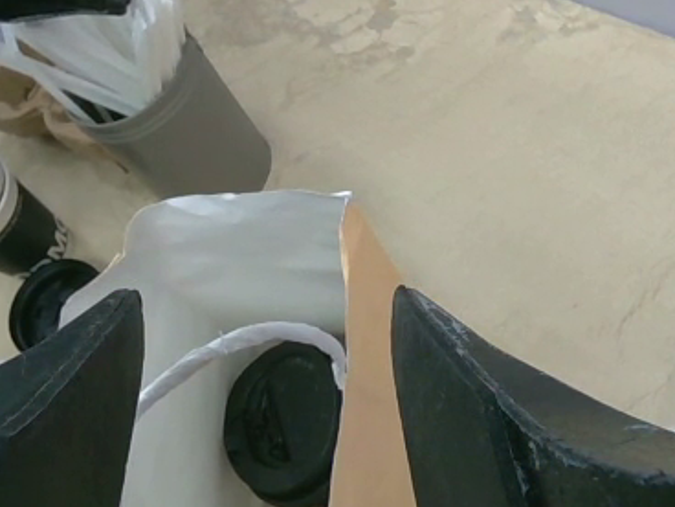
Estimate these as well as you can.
Operator: Depth of the surface at (591, 417) from the viewer? I need it in centimetres.
Robot: 8.5 cm
Operator: What is the depth value of the surface at (241, 241)? I need it in centimetres.
Robot: 30.5 cm
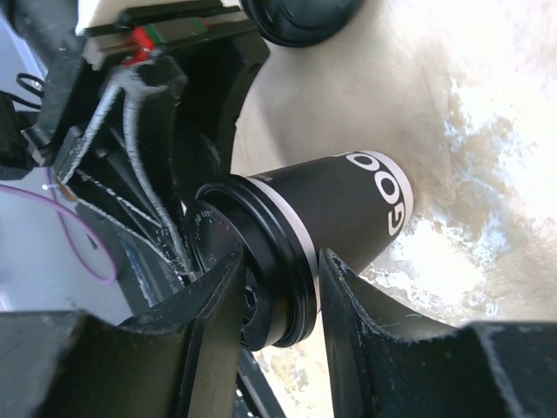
Operator: Depth of the surface at (172, 43) from the viewer? I need it in centimetres.
Robot: 11.8 cm
Operator: What is the depth value of the surface at (389, 23)? I need it in centimetres.
Robot: 21.8 cm
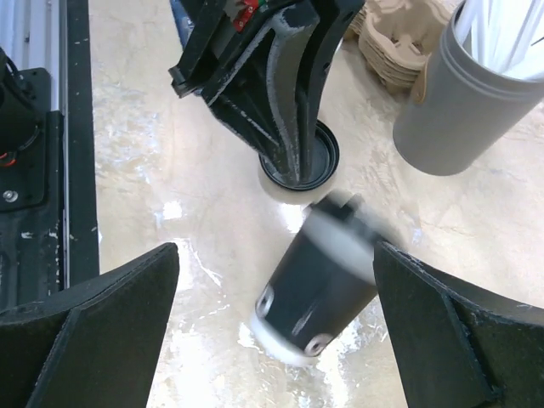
Operator: Depth of the surface at (138, 86) from the viewer? I need it in centimetres.
Robot: 44.2 cm
Operator: What is the depth value of the surface at (58, 116)? I need it in centimetres.
Robot: 42.0 cm
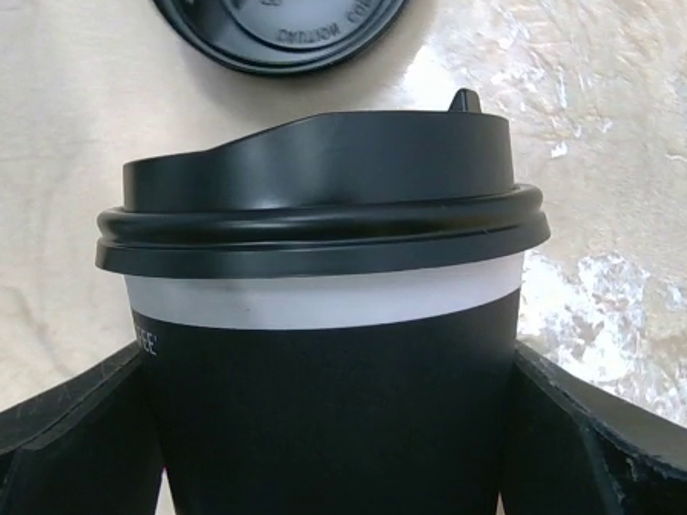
Operator: Depth of the surface at (637, 74) from the viewer? I need it in centimetres.
Robot: 18.8 cm
Operator: What is the depth value of the surface at (434, 341)? I need it in centimetres.
Robot: 9.2 cm
